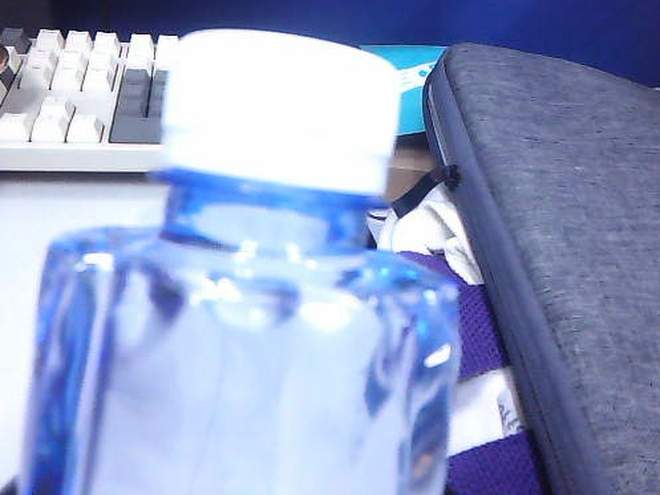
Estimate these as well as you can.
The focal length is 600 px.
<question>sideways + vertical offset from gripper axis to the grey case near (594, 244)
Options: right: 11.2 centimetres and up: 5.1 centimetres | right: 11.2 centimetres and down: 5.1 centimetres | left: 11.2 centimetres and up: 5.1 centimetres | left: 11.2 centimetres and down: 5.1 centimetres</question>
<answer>right: 11.2 centimetres and down: 5.1 centimetres</answer>
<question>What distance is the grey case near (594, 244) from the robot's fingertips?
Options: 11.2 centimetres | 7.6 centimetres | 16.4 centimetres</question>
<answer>16.4 centimetres</answer>
